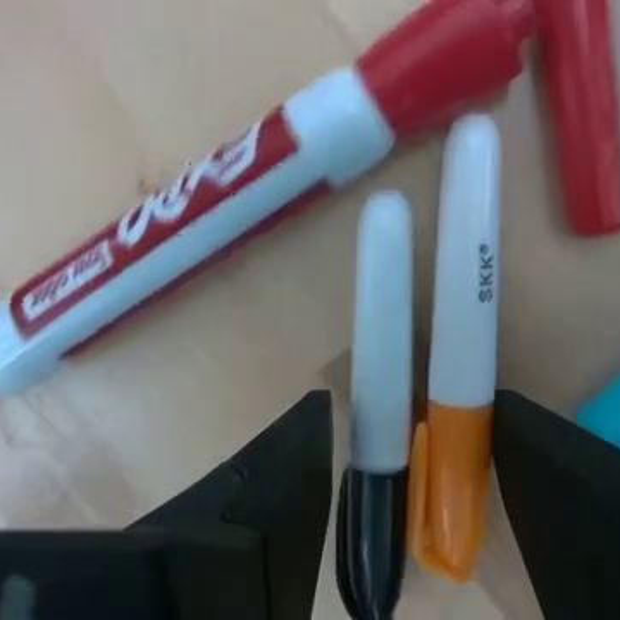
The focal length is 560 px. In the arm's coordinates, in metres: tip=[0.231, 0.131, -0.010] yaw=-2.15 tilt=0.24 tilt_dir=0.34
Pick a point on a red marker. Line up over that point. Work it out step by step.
Red marker: pixel (228, 181)
Spot straight below the gripper: (411, 407)
Offset right in the picture: about -0.029 m
Offset up in the picture: about 0.043 m
Picture right, in the arm's axes = (cos(yaw), sin(yaw)) = (cos(-2.15), sin(-2.15)) = (-0.547, -0.837)
Picture up, in the arm's axes = (-sin(yaw), cos(yaw)) = (0.837, -0.547)
Move = offset right * picture right + offset up * picture up = -0.029 * (-0.547, -0.837) + 0.043 * (0.837, -0.547) = (0.052, 0.001) m
Target = tip + move = (0.231, 0.131) + (0.052, 0.001) = (0.283, 0.132) m
Length of the move = sqrt(0.052^2 + 0.001^2) = 0.052 m
Lined up before the move (within 0.02 m)? 0.052 >= 0.02, so no
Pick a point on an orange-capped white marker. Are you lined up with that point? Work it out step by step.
Orange-capped white marker: pixel (455, 336)
Spot straight below the gripper: (411, 407)
Offset right in the picture: about 0.008 m
Offset up in the picture: about 0.017 m
Picture right, in the arm's axes = (cos(yaw), sin(yaw)) = (cos(-2.15), sin(-2.15)) = (-0.547, -0.837)
Picture up, in the arm's axes = (-sin(yaw), cos(yaw)) = (0.837, -0.547)
Move = offset right * picture right + offset up * picture up = 0.008 * (-0.547, -0.837) + 0.017 * (0.837, -0.547) = (0.010, -0.016) m
Target = tip + move = (0.231, 0.131) + (0.010, -0.016) = (0.241, 0.115) m
Length of the move = sqrt(0.010^2 + (-0.016)^2) = 0.019 m
Lined up (within 0.02 m)? 0.019 < 0.02, so yes
